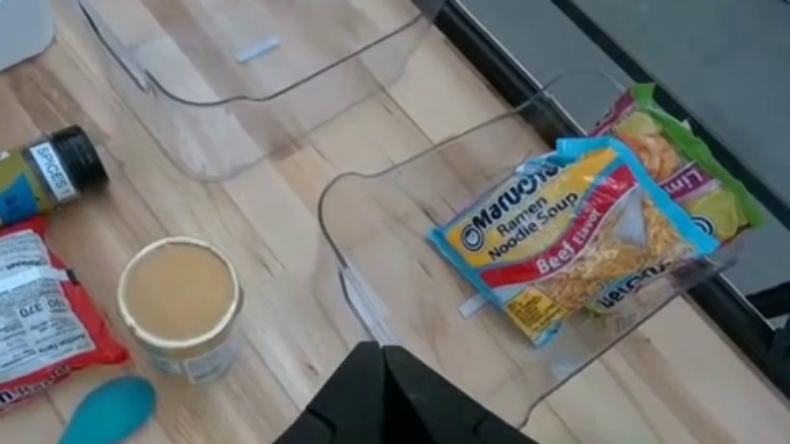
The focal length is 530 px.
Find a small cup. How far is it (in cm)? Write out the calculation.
Pixel: (181, 303)
Endpoints: (116, 293), (238, 318)
Size in the image = √((238 − 116)² + (318 − 293)²) = 125 px
Real size ≈ 5.9 cm
Depth = focal length × real size / size in the image = 530 × 5.9 / 125 = 25.0 cm
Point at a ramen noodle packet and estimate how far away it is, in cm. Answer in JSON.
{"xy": [579, 240], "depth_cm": 34.6}
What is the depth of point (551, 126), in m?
0.480
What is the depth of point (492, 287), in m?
0.388
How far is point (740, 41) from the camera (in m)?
2.068
